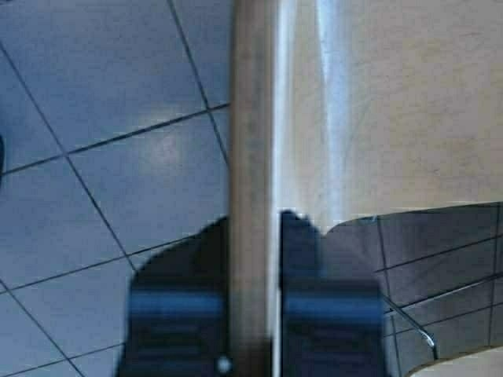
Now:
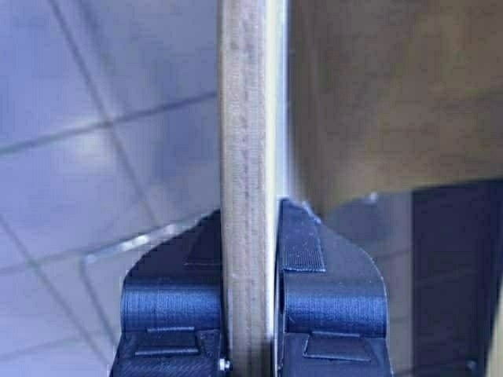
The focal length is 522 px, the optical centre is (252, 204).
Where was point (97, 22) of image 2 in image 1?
out of view
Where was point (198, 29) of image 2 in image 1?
out of view
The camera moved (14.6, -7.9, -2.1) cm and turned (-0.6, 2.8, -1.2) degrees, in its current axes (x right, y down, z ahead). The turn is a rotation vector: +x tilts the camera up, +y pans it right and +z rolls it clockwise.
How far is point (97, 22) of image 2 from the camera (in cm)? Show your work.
Same point in image 1: out of view, so can't triangulate
Depth by eye ≈ 82.1 cm
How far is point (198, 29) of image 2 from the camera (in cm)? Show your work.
Same point in image 1: out of view, so can't triangulate
Depth by eye ≈ 84.9 cm
